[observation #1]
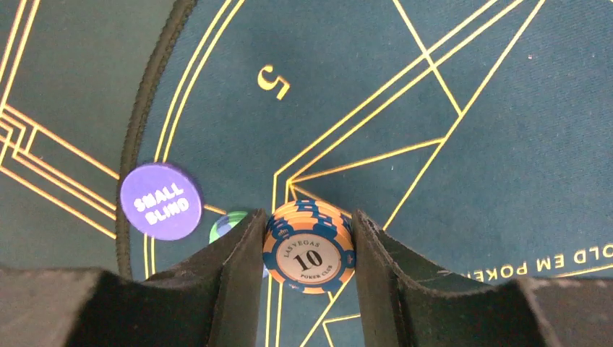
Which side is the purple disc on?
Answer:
left
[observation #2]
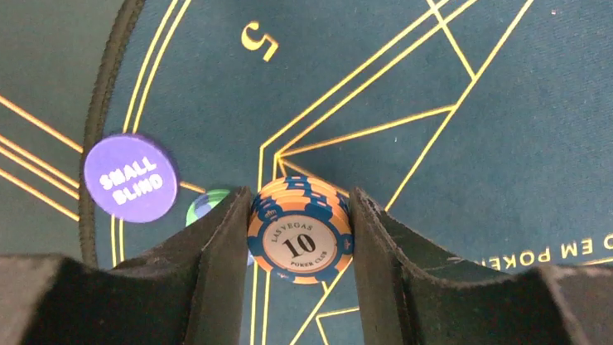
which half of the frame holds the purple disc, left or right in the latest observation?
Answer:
left
